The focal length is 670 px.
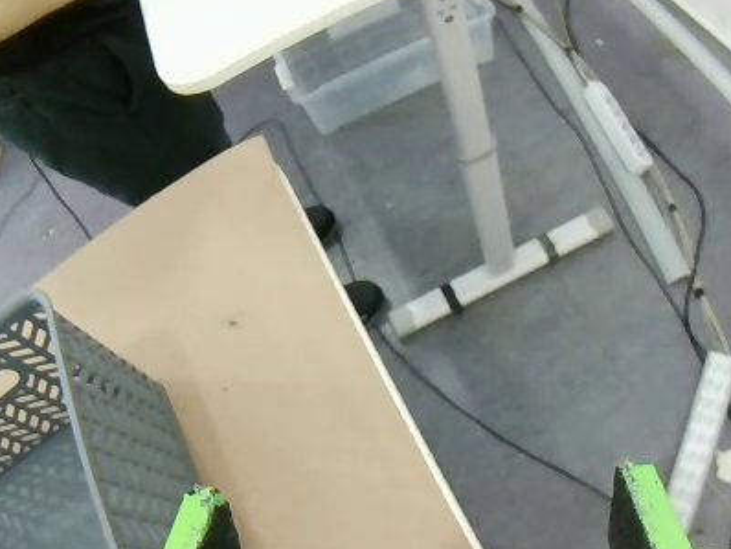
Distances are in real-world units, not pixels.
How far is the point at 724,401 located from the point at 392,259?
2.609 ft

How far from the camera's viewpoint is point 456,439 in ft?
4.29

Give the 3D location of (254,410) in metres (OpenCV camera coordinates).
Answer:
(-0.077, 0.091, 0.445)

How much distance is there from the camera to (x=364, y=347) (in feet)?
1.47

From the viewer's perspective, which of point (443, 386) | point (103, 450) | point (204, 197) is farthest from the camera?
point (443, 386)

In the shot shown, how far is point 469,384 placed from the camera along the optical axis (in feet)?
4.46

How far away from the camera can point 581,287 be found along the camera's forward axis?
55.12 inches

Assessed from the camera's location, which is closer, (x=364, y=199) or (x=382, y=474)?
(x=382, y=474)

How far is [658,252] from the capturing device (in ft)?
4.52

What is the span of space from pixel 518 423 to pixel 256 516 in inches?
38.30

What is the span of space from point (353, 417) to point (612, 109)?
1417mm

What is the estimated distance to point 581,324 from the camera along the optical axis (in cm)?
136.0

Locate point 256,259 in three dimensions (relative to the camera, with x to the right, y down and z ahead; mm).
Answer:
(-84, -12, 506)

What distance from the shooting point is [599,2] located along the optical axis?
1.80m

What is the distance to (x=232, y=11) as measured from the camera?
65.4cm

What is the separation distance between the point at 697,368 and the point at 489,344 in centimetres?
44.6

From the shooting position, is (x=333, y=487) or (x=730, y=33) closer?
(x=333, y=487)

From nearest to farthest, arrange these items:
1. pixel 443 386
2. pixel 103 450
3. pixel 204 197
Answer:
pixel 103 450, pixel 204 197, pixel 443 386

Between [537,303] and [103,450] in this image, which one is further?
[537,303]

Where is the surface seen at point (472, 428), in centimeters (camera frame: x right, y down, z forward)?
(21.5, 31.1, 131.0)

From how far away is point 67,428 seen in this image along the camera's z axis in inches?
18.66

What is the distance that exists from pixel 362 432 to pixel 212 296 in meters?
0.16

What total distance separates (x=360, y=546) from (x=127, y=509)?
0.15 metres
